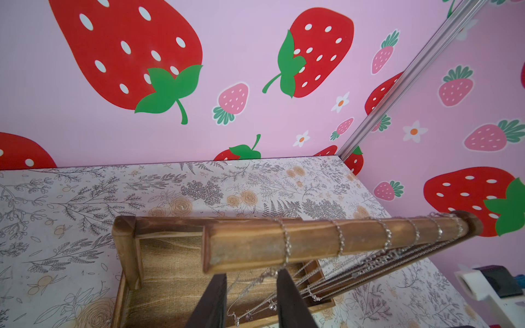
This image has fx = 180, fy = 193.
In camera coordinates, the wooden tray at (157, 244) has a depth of 28.2 centimeters.
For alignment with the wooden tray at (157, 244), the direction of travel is left.
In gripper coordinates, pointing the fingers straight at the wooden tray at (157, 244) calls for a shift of 15.1 centimeters left and 13.4 centimeters down.
